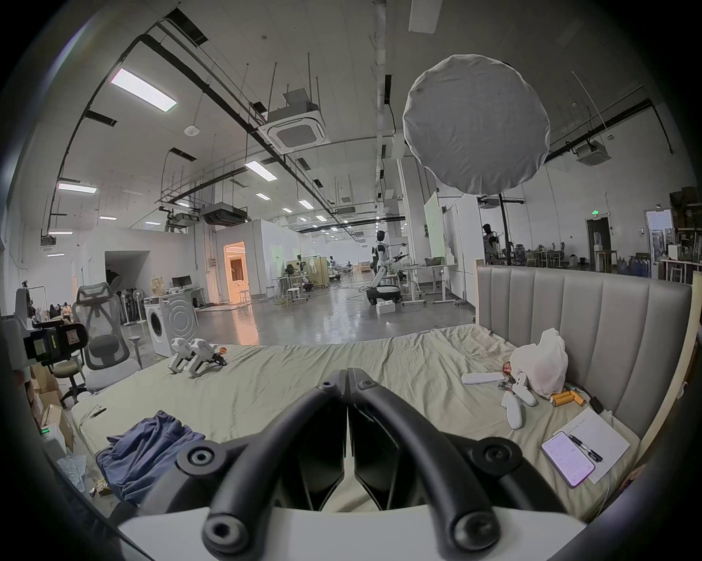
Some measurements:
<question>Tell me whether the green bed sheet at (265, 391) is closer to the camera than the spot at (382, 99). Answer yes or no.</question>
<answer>yes</answer>
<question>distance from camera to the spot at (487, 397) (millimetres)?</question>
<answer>483 mm</answer>
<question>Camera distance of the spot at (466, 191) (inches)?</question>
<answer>42.8 in</answer>
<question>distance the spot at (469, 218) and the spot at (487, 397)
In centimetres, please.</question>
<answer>281.0 cm</answer>
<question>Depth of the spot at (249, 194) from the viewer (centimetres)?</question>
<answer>721.5 cm</answer>
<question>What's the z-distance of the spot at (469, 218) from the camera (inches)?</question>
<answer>103.4 in</answer>
